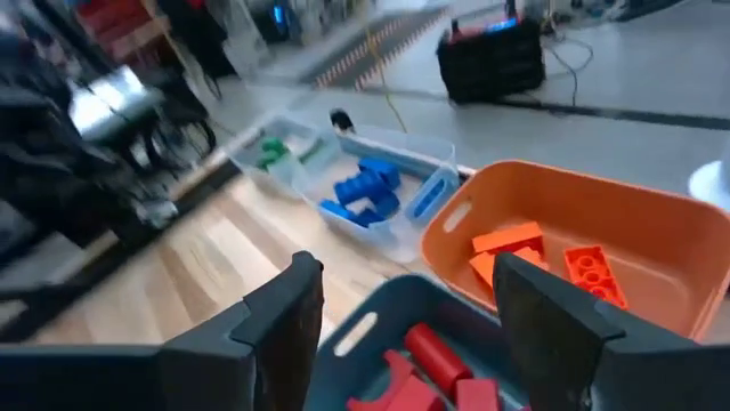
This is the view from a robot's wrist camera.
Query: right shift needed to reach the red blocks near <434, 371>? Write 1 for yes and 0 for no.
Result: 1
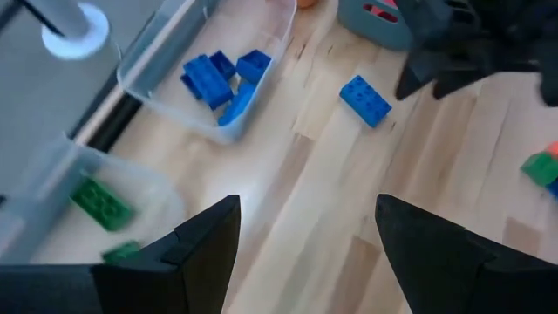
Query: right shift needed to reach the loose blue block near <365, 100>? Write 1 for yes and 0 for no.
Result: 1
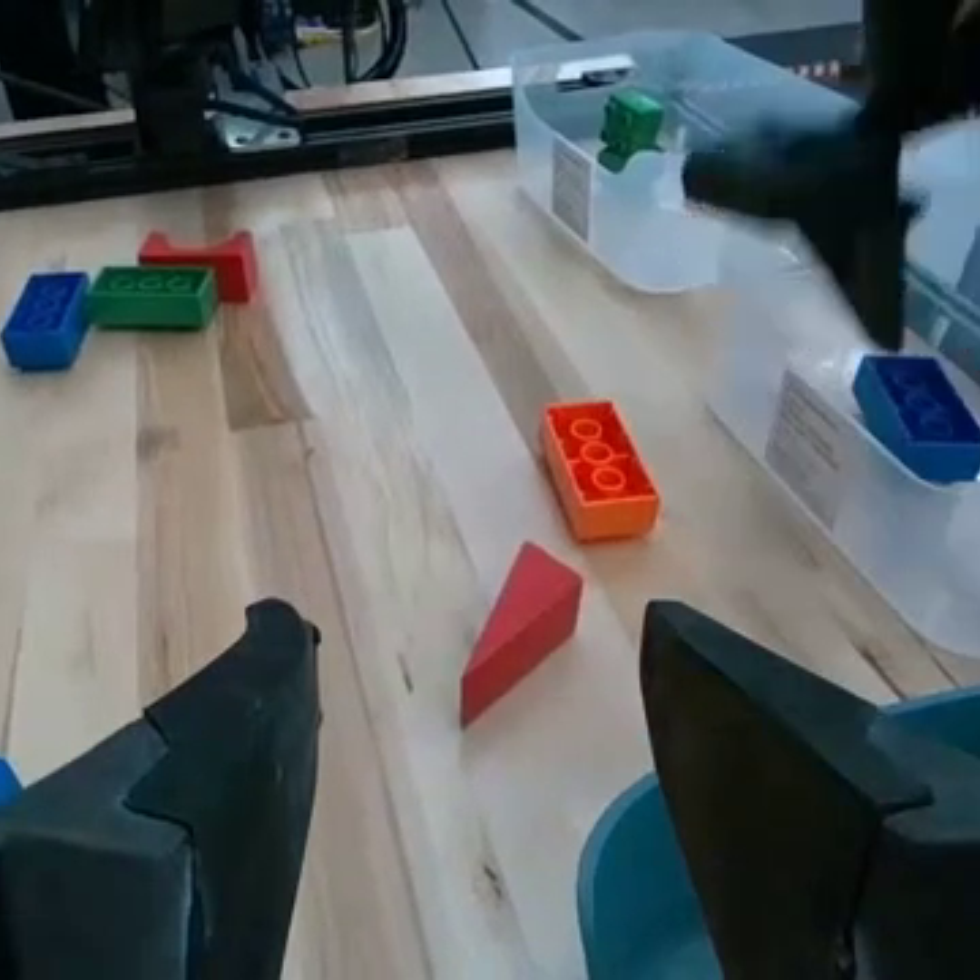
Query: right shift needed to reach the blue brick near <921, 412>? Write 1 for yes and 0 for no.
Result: 1
